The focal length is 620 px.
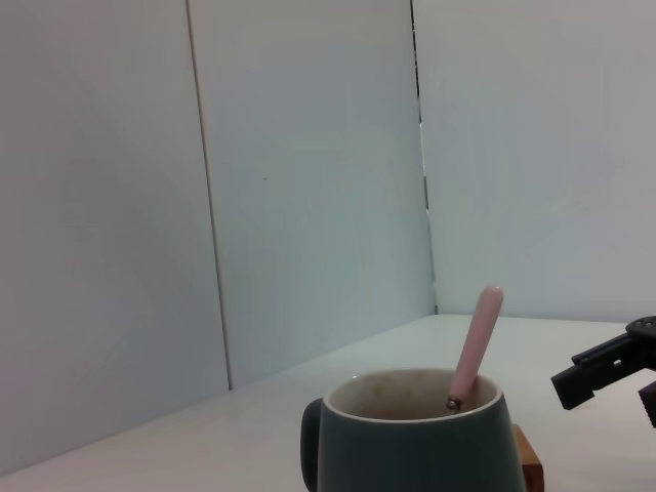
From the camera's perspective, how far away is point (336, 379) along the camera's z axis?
2.106 feet

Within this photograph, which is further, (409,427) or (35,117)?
(35,117)

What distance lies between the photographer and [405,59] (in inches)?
35.39

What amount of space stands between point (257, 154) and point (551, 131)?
38.6cm

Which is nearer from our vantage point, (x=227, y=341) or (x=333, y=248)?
(x=227, y=341)

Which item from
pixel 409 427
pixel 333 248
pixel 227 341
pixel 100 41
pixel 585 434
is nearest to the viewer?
pixel 409 427

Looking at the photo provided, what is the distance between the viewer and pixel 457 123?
0.89 meters

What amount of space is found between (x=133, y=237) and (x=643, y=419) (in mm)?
434

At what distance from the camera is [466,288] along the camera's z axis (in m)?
0.92

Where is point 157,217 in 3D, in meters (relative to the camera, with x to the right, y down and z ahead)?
(-0.151, -0.029, 0.578)

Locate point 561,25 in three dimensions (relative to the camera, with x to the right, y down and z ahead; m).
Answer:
(0.294, -0.275, 0.774)

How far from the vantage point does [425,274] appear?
94.0cm

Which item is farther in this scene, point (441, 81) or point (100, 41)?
point (441, 81)

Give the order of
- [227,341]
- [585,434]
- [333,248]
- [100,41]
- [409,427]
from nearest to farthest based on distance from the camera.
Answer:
[409,427] < [585,434] < [100,41] < [227,341] < [333,248]

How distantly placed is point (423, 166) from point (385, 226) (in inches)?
5.38

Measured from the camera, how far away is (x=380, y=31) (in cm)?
85.4

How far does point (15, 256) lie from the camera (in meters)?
0.48

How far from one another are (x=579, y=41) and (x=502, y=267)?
0.997ft

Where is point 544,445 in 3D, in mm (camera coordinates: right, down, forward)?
(152, 134, 428)

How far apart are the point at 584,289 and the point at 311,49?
0.46 meters

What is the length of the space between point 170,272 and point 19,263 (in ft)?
0.45

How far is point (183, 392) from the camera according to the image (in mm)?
601

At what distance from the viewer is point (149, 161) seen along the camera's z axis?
0.57 meters
